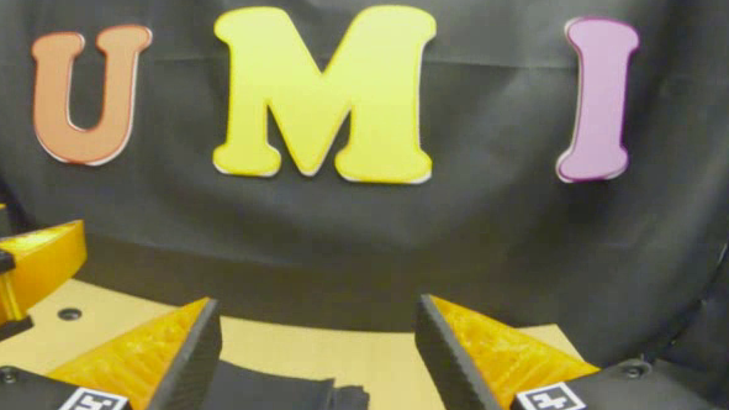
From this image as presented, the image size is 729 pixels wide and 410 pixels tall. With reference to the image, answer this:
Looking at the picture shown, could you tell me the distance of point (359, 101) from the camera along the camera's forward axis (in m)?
0.604

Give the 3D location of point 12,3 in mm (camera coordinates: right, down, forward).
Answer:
(-792, -484, 511)

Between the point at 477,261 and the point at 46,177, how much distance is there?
2.887ft

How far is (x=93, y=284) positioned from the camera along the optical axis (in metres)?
0.732

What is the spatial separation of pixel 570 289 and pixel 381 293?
0.369m

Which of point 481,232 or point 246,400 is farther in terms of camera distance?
point 481,232

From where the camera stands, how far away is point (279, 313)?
0.720 meters

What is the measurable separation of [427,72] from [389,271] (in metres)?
0.383

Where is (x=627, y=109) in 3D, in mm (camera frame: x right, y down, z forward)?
(499, -173, 603)

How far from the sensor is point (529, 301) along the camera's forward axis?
696 millimetres

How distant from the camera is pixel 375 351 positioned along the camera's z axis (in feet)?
2.368

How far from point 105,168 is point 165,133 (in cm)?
17.0

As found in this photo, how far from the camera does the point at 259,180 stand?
2.059 ft

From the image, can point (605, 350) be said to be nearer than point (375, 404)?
No

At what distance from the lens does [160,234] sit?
67.2 cm

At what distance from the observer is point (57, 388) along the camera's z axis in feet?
0.224

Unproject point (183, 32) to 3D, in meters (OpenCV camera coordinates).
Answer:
(-0.310, -0.331, 0.571)

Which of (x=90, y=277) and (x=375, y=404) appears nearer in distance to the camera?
(x=375, y=404)

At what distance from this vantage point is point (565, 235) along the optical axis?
2.160 feet

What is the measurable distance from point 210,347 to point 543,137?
0.623 m

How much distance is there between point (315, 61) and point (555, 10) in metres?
0.449
